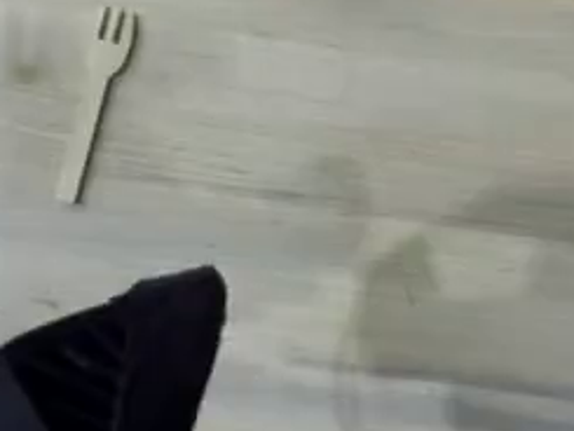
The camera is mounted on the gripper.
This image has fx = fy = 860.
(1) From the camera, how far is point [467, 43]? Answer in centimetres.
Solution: Looks like 47.7 centimetres.
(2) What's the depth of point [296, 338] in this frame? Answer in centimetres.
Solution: Somewhere near 48.9 centimetres.
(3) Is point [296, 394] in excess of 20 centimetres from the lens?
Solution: Yep.
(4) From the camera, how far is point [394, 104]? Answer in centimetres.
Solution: About 48.3 centimetres from the camera.
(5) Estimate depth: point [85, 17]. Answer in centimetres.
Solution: About 50.9 centimetres.
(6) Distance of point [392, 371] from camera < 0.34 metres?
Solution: Nope.
